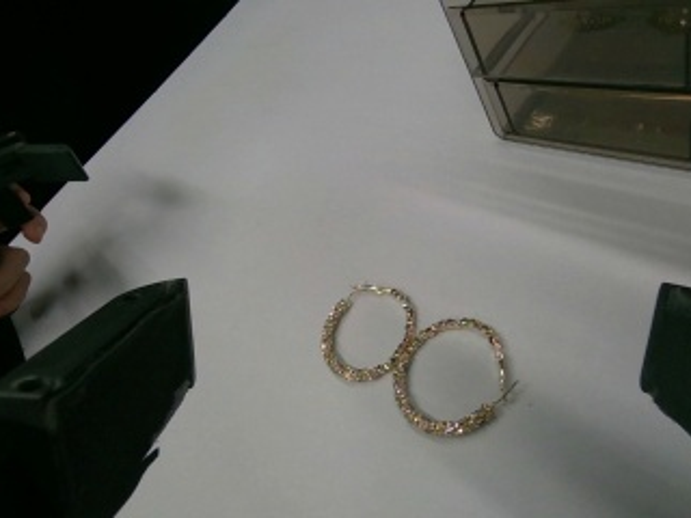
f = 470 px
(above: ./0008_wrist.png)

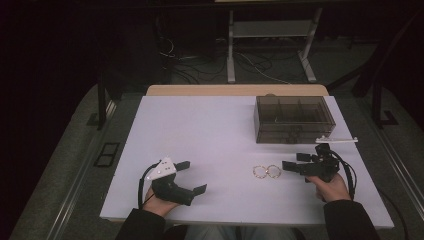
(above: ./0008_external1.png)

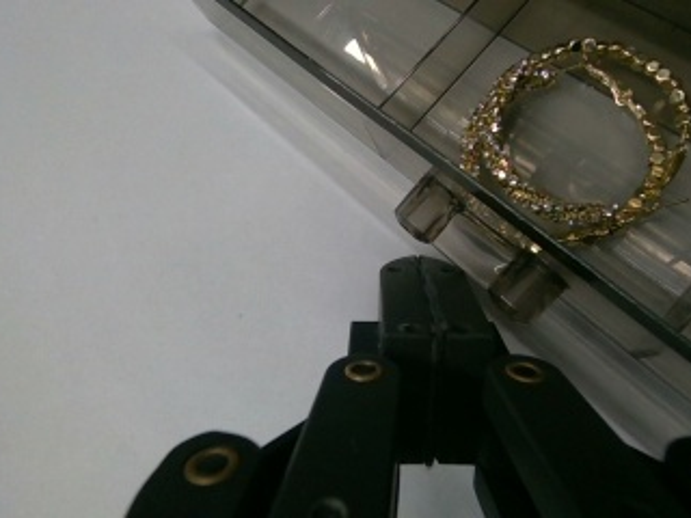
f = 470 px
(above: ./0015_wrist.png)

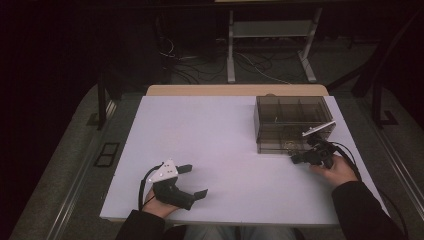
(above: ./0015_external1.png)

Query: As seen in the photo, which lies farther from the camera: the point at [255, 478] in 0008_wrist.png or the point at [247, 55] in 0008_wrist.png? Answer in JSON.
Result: {"result": "point at [247, 55] in 0008_wrist.png"}
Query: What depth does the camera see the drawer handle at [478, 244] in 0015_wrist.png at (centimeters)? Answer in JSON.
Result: {"result_cm": 9.8}
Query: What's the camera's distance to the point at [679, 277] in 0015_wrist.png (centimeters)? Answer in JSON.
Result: {"result_cm": 9.3}
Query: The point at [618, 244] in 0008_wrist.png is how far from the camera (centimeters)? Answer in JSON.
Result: {"result_cm": 15.6}
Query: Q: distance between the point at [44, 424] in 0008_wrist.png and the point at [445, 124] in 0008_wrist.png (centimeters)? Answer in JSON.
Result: {"result_cm": 22.2}
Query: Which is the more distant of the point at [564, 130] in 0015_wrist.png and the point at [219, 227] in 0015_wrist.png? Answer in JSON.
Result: {"result": "point at [219, 227] in 0015_wrist.png"}
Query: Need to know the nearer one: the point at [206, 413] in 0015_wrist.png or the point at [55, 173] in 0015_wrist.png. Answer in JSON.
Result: {"result": "point at [206, 413] in 0015_wrist.png"}
